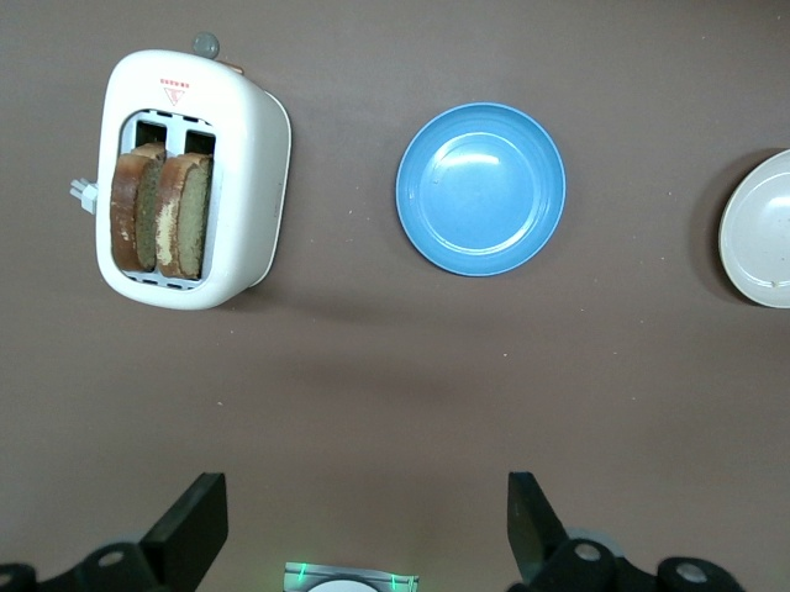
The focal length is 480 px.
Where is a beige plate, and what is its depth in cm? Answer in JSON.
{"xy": [762, 234], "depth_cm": 60.0}
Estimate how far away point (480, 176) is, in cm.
56.8
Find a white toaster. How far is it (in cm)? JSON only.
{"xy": [247, 160], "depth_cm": 41.4}
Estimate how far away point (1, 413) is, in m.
0.621
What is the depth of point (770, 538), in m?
0.710
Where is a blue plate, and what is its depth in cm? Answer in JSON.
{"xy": [480, 189], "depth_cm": 57.2}
